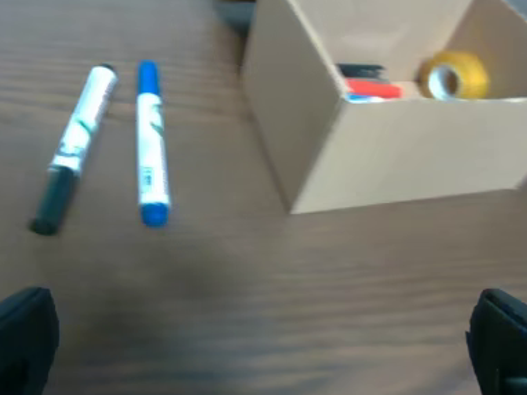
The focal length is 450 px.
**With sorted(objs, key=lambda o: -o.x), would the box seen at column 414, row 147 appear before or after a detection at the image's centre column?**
before

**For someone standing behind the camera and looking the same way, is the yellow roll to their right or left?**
right

